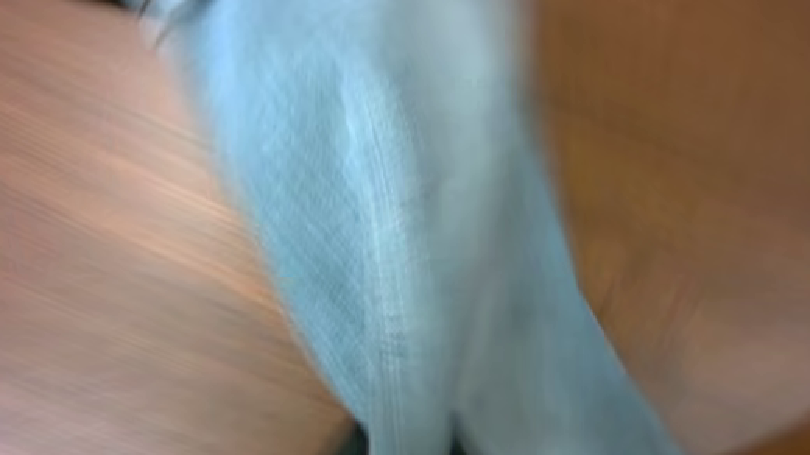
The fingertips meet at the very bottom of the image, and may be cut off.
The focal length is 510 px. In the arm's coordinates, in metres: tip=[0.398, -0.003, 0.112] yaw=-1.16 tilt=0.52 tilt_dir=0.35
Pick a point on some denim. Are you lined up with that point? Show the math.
Denim: pixel (405, 287)
Where the gripper would land: (393, 354)
Gap right in the picture ≈ 0.006 m
Gap up in the picture ≈ 0.028 m
Picture right, in the arm's axes = (cos(yaw), sin(yaw)) = (cos(-1.16), sin(-1.16)) = (0.399, -0.917)
Picture up, in the arm's axes = (-sin(yaw), cos(yaw)) = (0.917, 0.399)
Move = gap right × picture right + gap up × picture up = 0.006 × (0.399, -0.917) + 0.028 × (0.917, 0.399) = (0.028, 0.006) m
New position = tip + move = (0.398, -0.003) + (0.028, 0.006) = (0.426, 0.003) m
Length of the move = √(0.028² + 0.006²) = 0.029 m
Lined up (within 0.02 m)? 0.029 ≥ 0.02, so no
